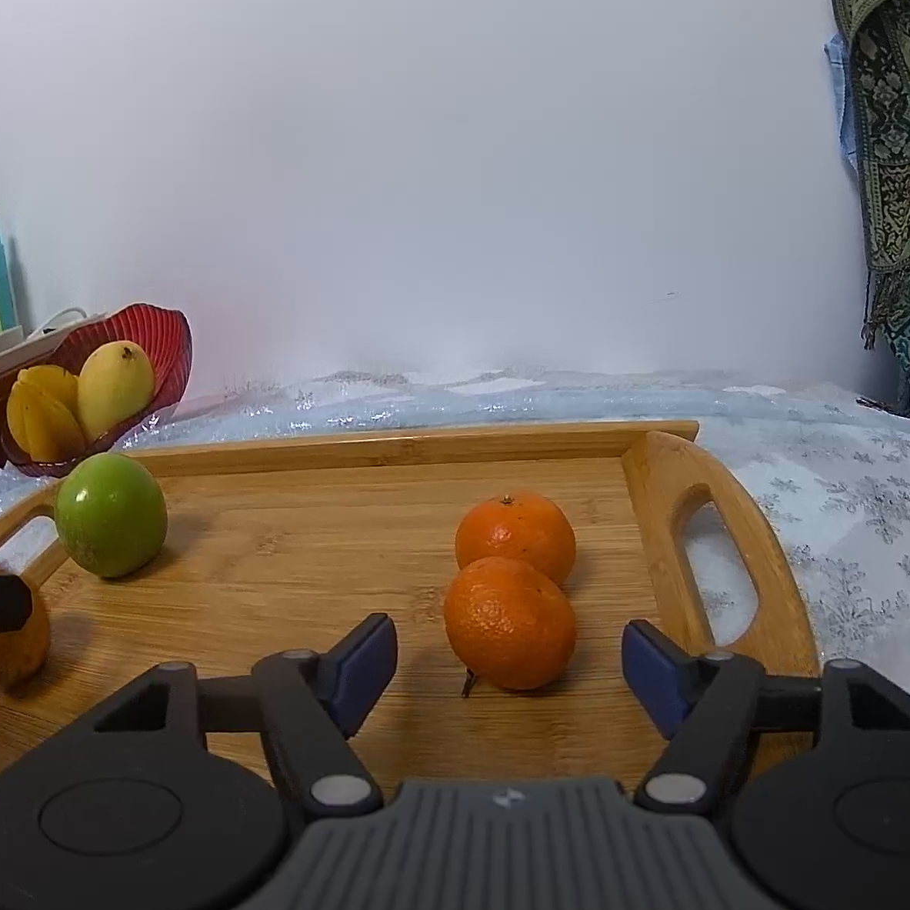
In a mirrored, selfie-style preview of this shot, which way from the tangerine at column 511, row 623 is the green apple: left or right?
1. right 2. left
1
Looking from the camera, where would a wedge on the green apple stop it from drifting sideways into the tangerine at column 511, row 623, right or left?
1. right 2. left
1
